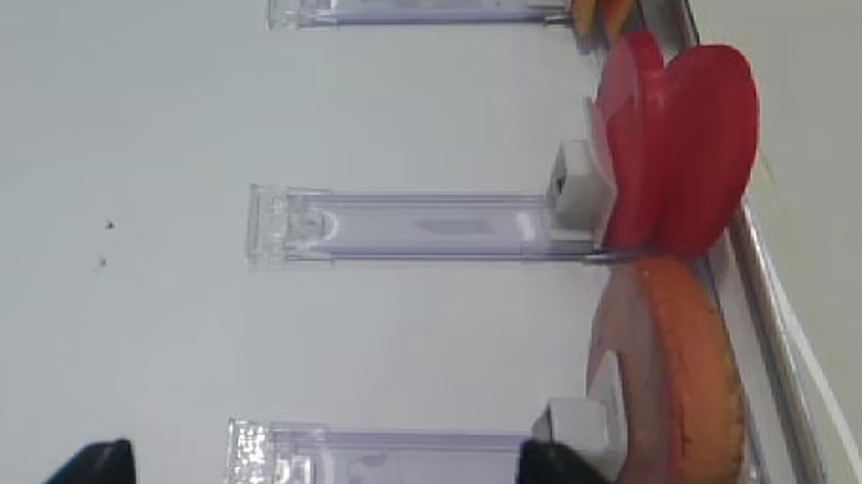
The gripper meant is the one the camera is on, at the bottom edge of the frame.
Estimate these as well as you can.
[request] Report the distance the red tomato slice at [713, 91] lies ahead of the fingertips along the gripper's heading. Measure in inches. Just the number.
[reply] 9
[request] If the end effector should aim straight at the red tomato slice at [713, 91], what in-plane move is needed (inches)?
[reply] 6 right, then 0 up
